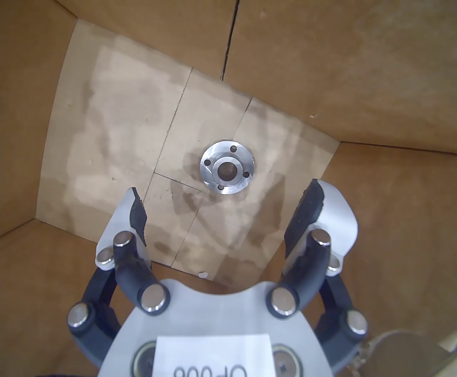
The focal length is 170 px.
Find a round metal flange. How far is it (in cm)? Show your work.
Position in the image: (226, 168)
Opposite edges: (227, 140), (227, 194)
Span in pixels = 194 - 140 = 54 px
Actual span ~ 5.4 cm
Distance from the camera = focal length * actual span / span in pixels = 170 * 5.4 / 54 = 17.0 cm
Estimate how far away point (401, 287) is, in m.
0.09
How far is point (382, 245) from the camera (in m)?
0.11
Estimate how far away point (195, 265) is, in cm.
21.0
